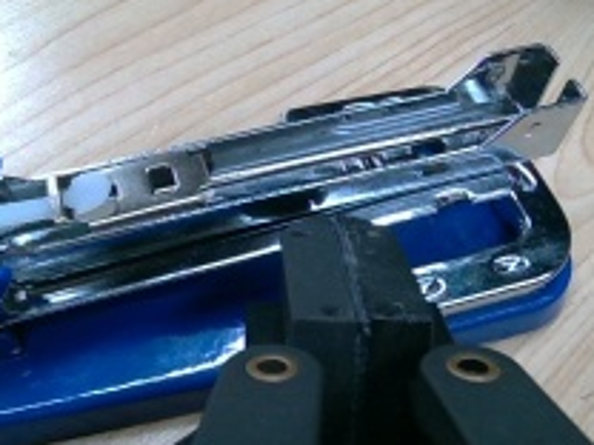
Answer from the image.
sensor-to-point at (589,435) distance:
114 mm
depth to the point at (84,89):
159 mm
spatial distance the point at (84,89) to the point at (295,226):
89 mm
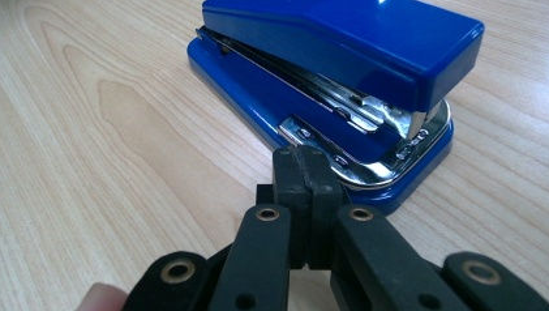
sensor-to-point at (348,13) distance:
82 mm
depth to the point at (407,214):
101 mm
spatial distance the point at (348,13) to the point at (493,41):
101 mm
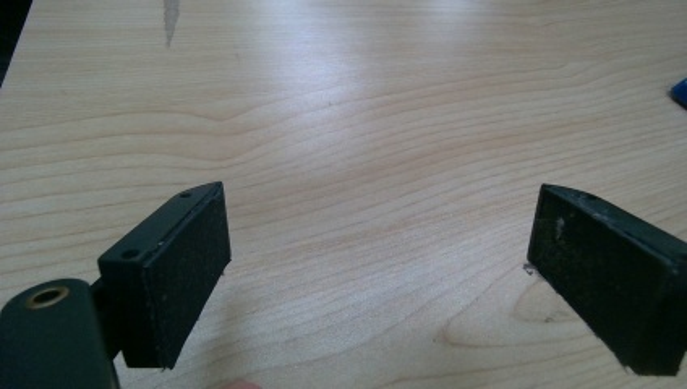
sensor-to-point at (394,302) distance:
117 mm
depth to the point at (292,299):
114 mm
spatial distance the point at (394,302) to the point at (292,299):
34 mm
